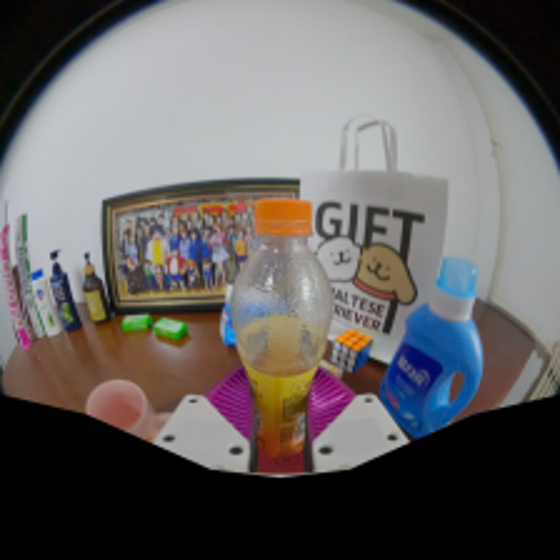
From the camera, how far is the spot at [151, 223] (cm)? I'd say 52.0cm.
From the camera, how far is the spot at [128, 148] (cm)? I'd say 46.5cm.
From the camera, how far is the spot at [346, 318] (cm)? I'd say 42.2cm.
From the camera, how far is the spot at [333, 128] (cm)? I'd say 57.0cm.
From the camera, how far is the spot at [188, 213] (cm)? I'd say 53.7cm.
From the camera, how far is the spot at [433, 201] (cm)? I'd say 25.4cm.
